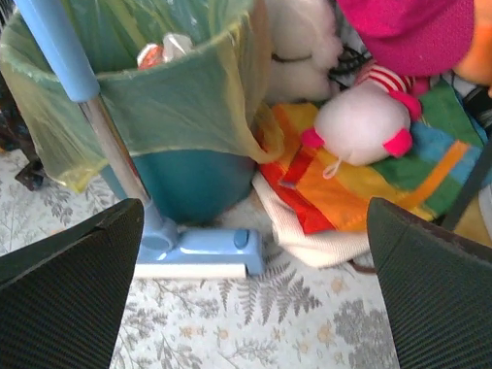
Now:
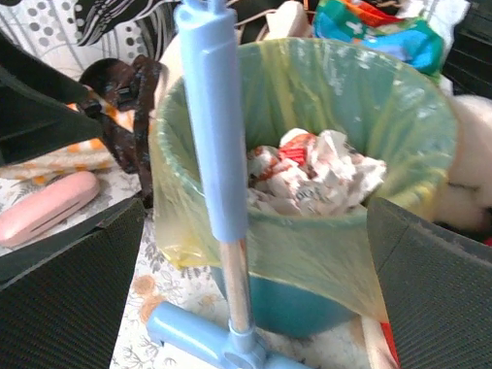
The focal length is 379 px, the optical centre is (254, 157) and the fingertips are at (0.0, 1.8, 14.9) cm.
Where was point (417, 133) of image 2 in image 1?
[231, 3]
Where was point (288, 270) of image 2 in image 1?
[159, 134]
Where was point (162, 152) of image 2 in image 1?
[12, 66]
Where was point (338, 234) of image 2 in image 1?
[176, 75]
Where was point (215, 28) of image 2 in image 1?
out of view
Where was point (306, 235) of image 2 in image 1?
[150, 82]
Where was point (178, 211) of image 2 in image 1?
[53, 129]
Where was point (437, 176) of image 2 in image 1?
[242, 16]
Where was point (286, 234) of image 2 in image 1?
[135, 87]
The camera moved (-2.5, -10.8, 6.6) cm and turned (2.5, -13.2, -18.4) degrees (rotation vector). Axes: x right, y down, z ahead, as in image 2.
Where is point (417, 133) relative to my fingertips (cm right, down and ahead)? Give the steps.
In image 1: (231, 3)
Lens distortion: small
Without the rotation = (231, 3) rotated by (-2.5, 13.2, 18.4) degrees = (365, 33)
Disparity in y = 33 - 133 = -100 px
Pixels from centre = 33 - 157 = -124 px
Depth = (focal length × move down - pixels from centre × move ahead) / disparity = (379 × (-10.8) - (-124) × 6.6) / (-100) = (-4093.2 - (-818.4)) / (-100) = -3274.8 / (-100) = 32.7 cm
Right of the camera = (x - centre x) × depth / focal length = (417 - 254) × 32.7 / 379 = 14.1 cm
Down from the camera = (y - centre y) × depth / focal length = (133 - 157) × 32.7 / 379 = -2.1 cm
Offset = (right, down, depth) - fingertips = (14.1, -2.1, 32.7) - (0.0, 1.8, 14.9) = (14.1, -3.9, 17.8) cm
If I closed now, would that point be between the fingertips? no
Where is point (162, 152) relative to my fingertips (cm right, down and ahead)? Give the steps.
In image 1: (12, 66)
Lens distortion: small
Without the rotation = (12, 66) rotated by (-2.5, 13.2, 18.4) degrees = (154, 40)
Disparity in y = 40 - 152 = -112 px
Pixels from centre = 40 - 157 = -117 px
Depth = (focal length × move down - pixels from centre × move ahead) / disparity = (379 × (-10.8) - (-117) × 6.6) / (-112) = (-4093.2 - (-772.2)) / (-112) = -3321 / (-112) = 29.7 cm
Right of the camera = (x - centre x) × depth / focal length = (162 - 254) × 29.7 / 379 = -7.2 cm
Down from the camera = (y - centre y) × depth / focal length = (152 - 157) × 29.7 / 379 = -0.4 cm
Offset = (right, down, depth) - fingertips = (-7.2, -0.4, 29.7) - (0.0, 1.8, 14.9) = (-7.2, -2.2, 14.8) cm
If I closed now, would that point be between the fingertips? no
